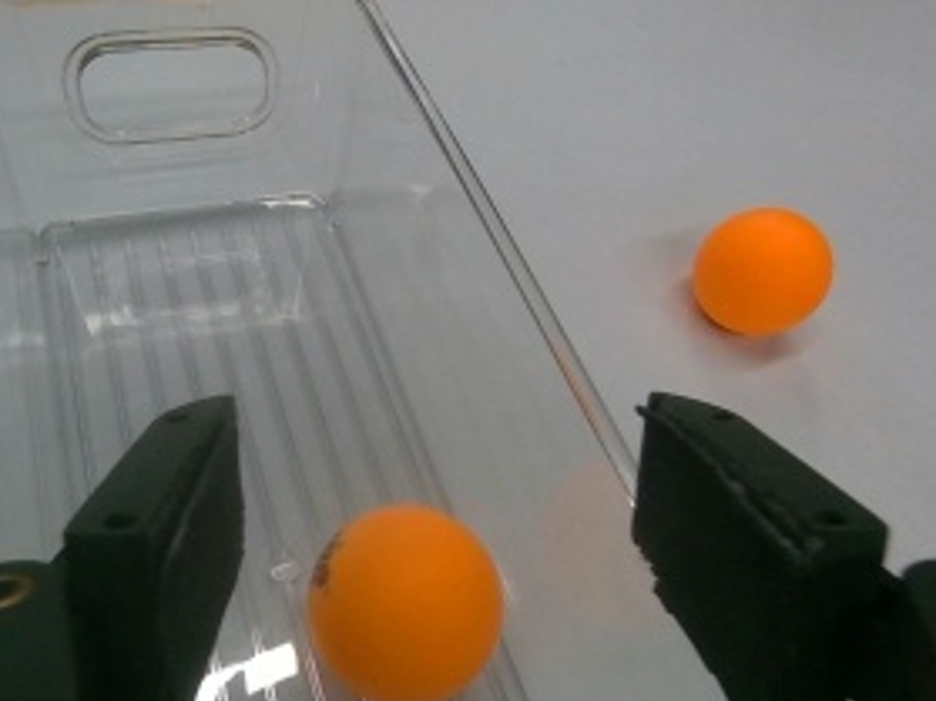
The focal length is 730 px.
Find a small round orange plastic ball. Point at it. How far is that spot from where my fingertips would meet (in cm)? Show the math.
Where the fingertips would meet: at (431, 451), depth ≈ 11.4 cm
Small round orange plastic ball: at (766, 256), depth ≈ 21.7 cm
Forward = object depth - fingertip depth = 21.7 - 11.4 = 10.3 cm
Right of the fingertips ≈ 10.9 cm
Down from the fingertips ≈ -5.1 cm
Straight-line distance = sqrt(forward^2 + right^2 + down^2) = sqrt(10.3^2 + 10.9^2 + (-5.1)^2) = 15.8 cm
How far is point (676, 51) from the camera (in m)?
0.328
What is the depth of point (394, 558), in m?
0.140
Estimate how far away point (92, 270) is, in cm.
21.7
